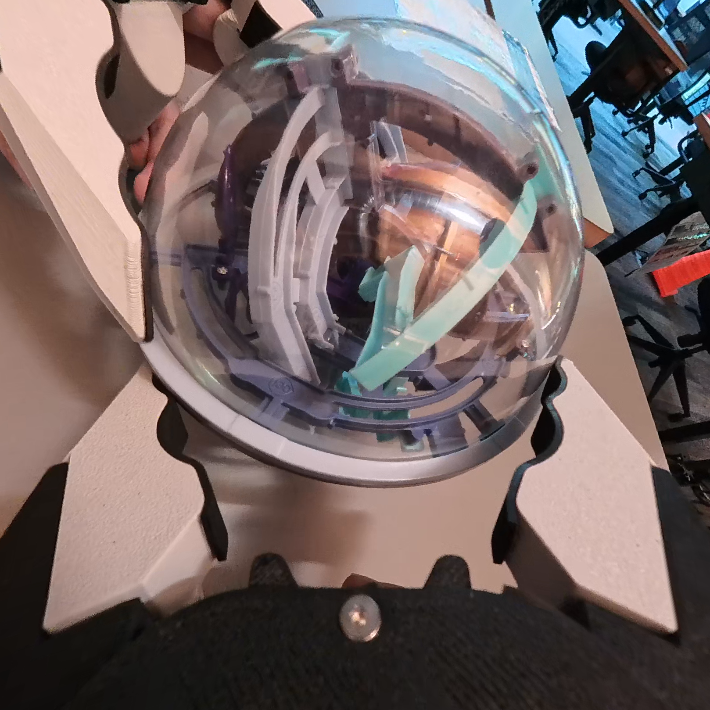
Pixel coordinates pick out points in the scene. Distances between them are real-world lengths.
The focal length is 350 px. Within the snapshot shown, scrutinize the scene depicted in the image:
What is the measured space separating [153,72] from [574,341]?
0.404 meters

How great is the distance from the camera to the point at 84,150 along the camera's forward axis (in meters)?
0.094

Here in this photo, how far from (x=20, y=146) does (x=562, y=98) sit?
0.790 m

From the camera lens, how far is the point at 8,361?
0.148 m

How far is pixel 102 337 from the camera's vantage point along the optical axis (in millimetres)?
168

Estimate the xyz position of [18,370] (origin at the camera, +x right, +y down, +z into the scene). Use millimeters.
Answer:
(-139, 7, 148)

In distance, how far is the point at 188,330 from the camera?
0.329 ft

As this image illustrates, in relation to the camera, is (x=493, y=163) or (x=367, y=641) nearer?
(x=367, y=641)

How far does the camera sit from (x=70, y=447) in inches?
5.72

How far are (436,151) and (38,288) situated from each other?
7.07 inches

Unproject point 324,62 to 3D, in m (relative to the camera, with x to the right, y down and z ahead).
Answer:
(-0.008, -0.079, 0.100)

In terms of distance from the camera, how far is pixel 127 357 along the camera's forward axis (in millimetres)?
169

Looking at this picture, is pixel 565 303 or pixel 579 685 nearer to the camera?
pixel 579 685

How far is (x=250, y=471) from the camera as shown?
6.87 inches

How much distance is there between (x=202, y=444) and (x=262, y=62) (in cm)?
14.9

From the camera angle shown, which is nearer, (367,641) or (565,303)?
(367,641)

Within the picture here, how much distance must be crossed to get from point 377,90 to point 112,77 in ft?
0.263

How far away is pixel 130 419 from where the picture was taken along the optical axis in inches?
3.53

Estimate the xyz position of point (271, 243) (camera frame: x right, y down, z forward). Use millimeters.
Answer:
(-22, -28, 94)

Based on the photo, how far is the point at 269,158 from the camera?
0.317 feet
